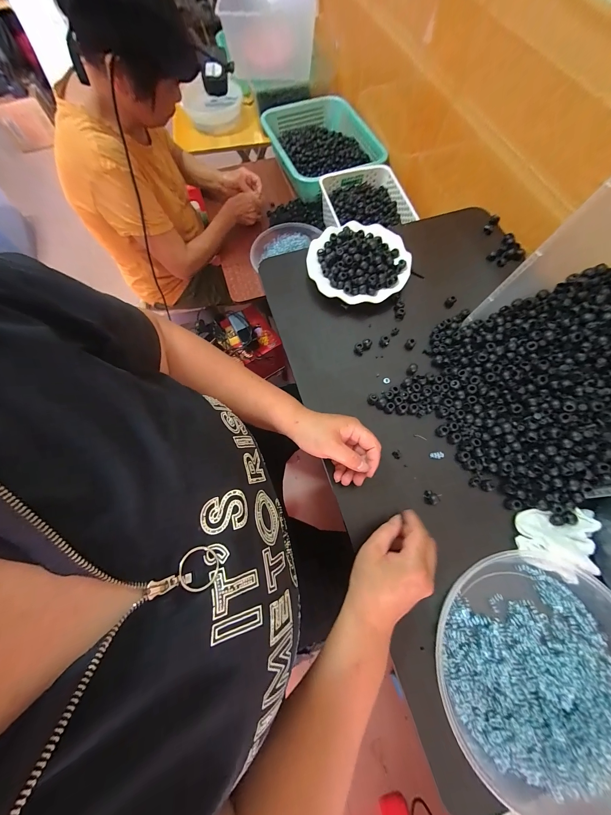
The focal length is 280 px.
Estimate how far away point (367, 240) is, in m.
0.478
